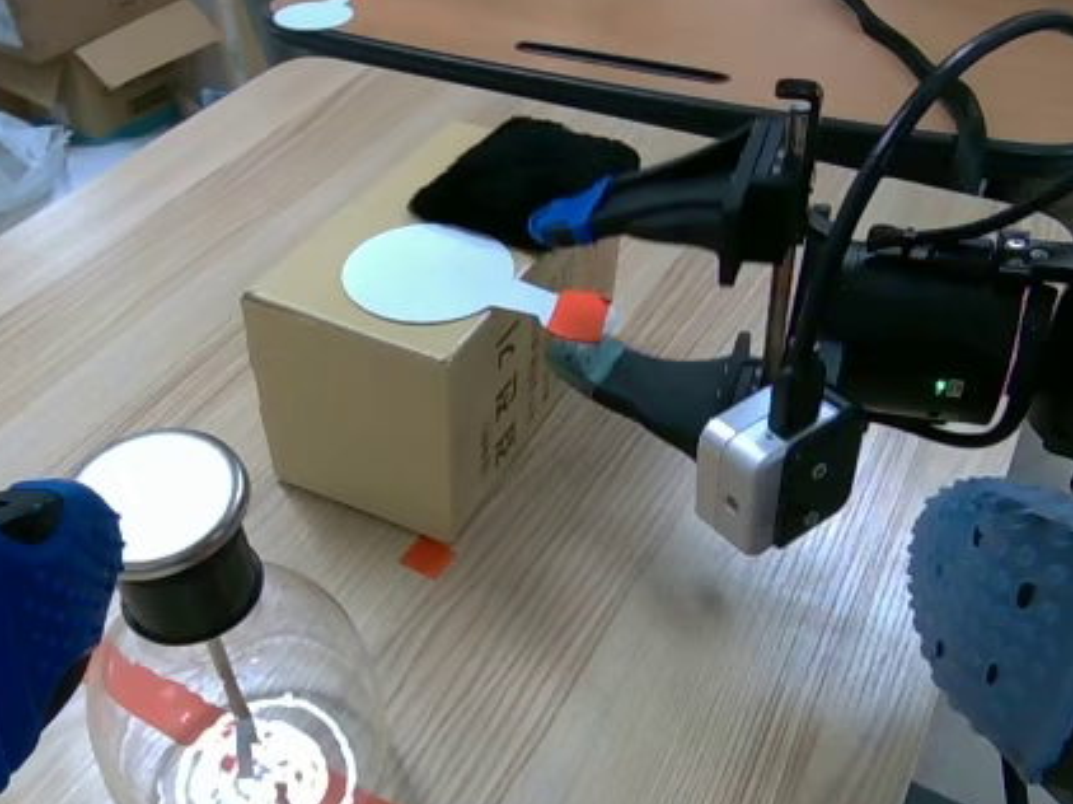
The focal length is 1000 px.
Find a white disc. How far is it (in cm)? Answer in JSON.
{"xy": [415, 273], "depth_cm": 39.8}
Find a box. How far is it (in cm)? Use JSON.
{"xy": [392, 418], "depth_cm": 40.2}
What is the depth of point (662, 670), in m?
0.388
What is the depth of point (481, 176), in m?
0.430
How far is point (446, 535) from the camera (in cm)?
43.2
